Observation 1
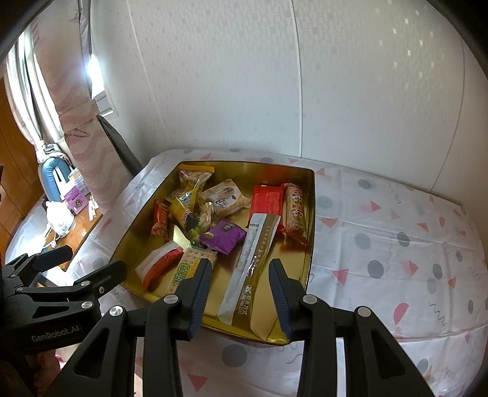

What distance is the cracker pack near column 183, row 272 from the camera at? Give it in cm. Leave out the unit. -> 23.9
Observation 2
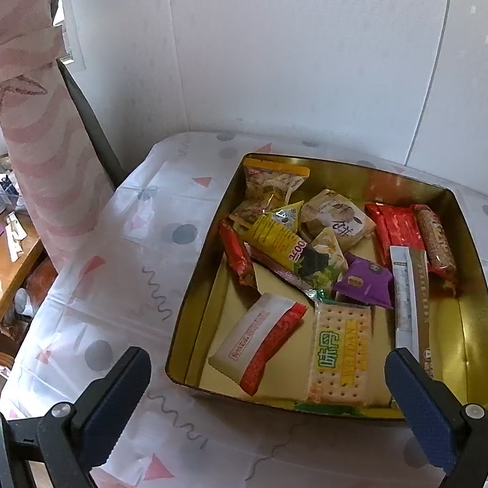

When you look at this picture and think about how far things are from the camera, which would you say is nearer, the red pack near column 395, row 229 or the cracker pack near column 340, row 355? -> cracker pack
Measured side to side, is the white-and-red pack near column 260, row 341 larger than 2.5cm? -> yes
